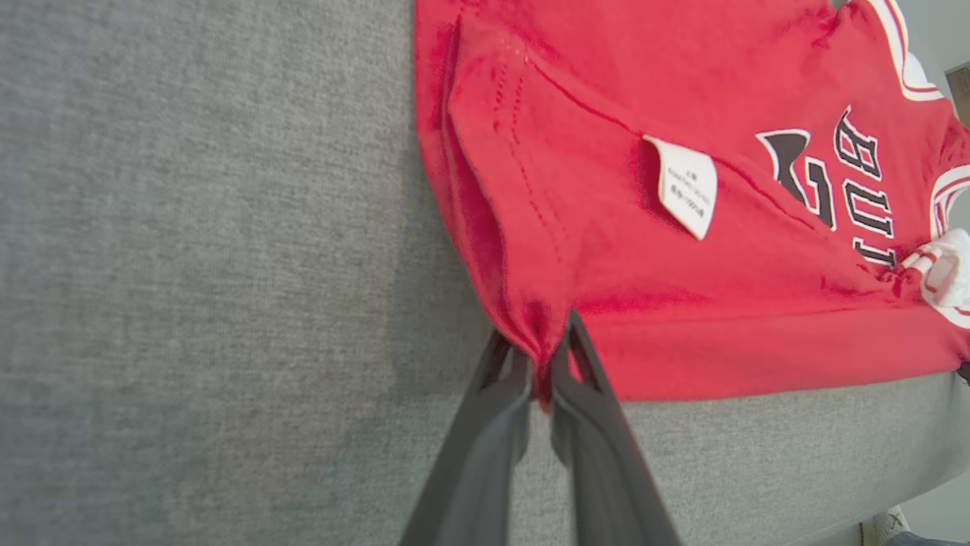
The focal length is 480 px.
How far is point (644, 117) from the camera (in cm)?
16.1
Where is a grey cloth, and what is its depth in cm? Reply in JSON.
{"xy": [192, 323], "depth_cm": 9.0}
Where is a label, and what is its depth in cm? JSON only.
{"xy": [689, 176], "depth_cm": 16.6}
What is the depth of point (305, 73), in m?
0.102
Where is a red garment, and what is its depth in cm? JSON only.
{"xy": [589, 51], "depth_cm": 14.9}
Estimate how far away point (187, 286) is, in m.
0.089
